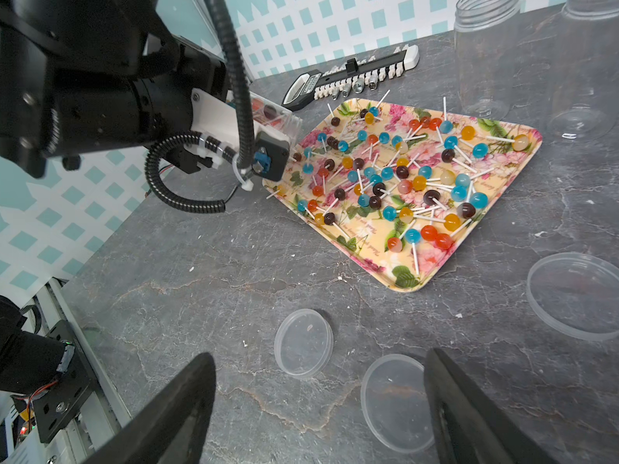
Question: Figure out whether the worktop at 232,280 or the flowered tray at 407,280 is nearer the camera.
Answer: The flowered tray.

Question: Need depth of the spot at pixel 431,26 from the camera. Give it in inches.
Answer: 20.0 in.

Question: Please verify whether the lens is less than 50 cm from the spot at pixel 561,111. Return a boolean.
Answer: True

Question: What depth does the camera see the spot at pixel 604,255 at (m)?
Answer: 0.184 m.

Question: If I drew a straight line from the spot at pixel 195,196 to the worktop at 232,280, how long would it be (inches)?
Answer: 10.2 in.

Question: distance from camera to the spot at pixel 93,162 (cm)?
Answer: 62.0 cm.

